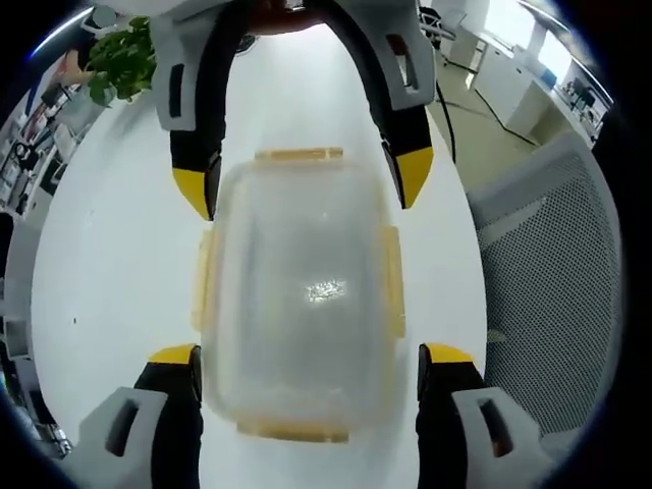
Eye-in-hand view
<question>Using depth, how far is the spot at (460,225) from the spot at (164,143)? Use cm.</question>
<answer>Roughly 44.4 cm.</answer>
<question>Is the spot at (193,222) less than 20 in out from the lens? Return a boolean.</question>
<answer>true</answer>
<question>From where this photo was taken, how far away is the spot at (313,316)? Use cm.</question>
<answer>17.3 cm, roughly.</answer>
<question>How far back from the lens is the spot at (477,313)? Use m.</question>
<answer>Roughly 0.164 m.</answer>
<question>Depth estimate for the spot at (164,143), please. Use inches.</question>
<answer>10.3 in.</answer>
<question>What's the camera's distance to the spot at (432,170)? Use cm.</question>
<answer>Estimated at 21.8 cm.</answer>
